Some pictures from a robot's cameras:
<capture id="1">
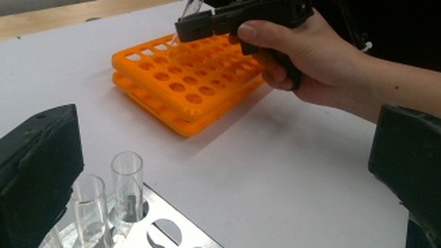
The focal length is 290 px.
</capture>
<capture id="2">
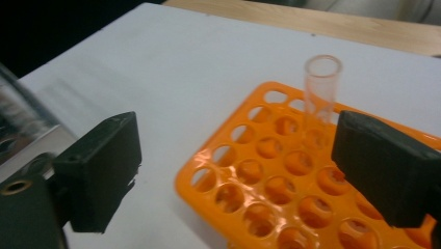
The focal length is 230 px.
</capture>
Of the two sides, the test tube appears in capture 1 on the left.
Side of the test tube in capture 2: right.
